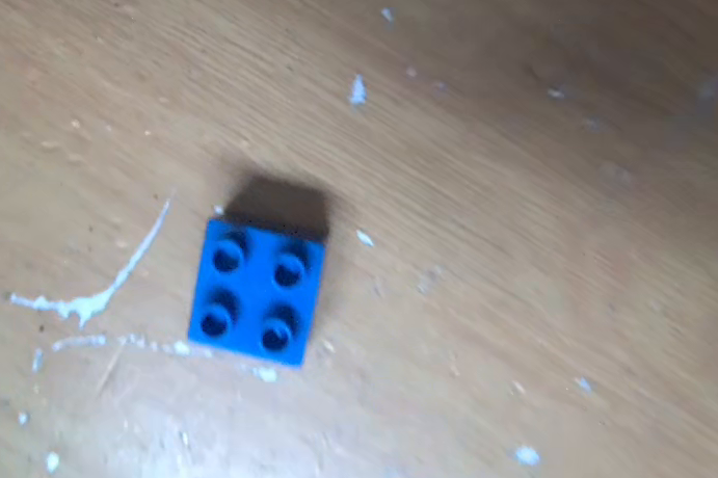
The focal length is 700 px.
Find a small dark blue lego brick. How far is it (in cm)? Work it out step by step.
Pixel: (260, 269)
Edge pixels: (241, 352), (270, 231)
Size in the image = sqrt((270 - 241)^2 + (352 - 231)^2) = 124 px
Actual size ≈ 3.0 cm
Distance = focal length * actual size / size in the image = 700 * 3.0 / 124 = 16.9 cm
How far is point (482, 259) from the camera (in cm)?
19.2
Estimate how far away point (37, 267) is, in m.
0.203
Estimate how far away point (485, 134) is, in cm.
18.9
